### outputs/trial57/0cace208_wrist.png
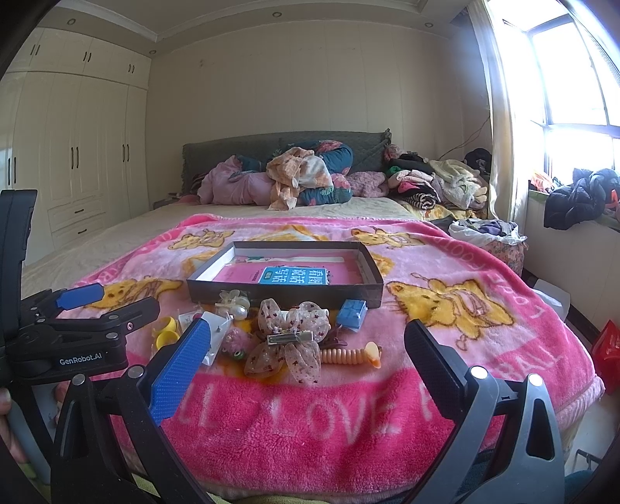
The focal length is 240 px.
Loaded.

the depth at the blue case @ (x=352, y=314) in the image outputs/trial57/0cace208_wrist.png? 29.2 cm
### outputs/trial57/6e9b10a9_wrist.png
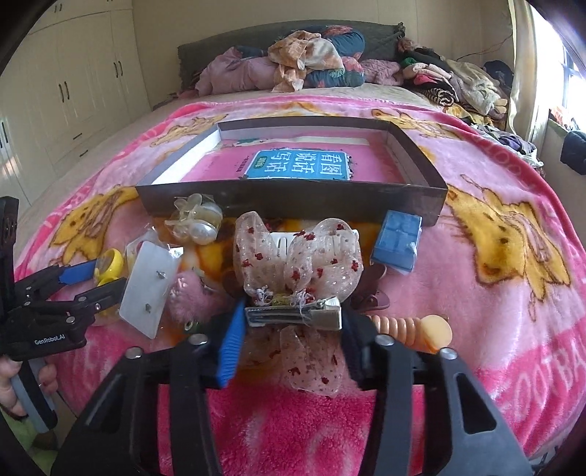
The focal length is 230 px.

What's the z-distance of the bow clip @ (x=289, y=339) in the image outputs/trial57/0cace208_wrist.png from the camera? 23.4 cm
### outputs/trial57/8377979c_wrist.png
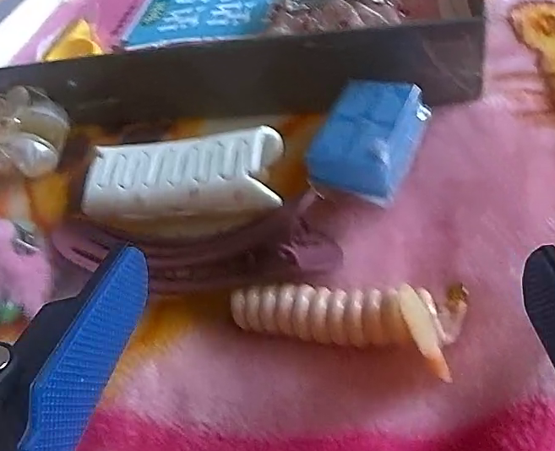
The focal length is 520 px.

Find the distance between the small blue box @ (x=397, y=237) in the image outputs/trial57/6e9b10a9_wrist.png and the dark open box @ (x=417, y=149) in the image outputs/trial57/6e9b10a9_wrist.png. 14.8 cm
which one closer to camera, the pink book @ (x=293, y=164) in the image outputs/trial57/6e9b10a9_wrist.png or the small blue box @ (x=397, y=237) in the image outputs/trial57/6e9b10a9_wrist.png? the small blue box
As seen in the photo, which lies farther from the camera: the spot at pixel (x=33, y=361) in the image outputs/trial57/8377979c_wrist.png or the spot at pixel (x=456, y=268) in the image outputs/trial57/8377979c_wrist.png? the spot at pixel (x=456, y=268) in the image outputs/trial57/8377979c_wrist.png
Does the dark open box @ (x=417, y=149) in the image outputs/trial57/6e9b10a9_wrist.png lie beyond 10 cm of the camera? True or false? true
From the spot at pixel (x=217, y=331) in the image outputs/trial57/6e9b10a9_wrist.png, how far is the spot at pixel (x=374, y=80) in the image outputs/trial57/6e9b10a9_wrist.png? 171.1 cm
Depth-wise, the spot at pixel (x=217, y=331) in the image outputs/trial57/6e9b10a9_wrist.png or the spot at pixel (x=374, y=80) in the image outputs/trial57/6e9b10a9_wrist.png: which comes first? the spot at pixel (x=217, y=331) in the image outputs/trial57/6e9b10a9_wrist.png
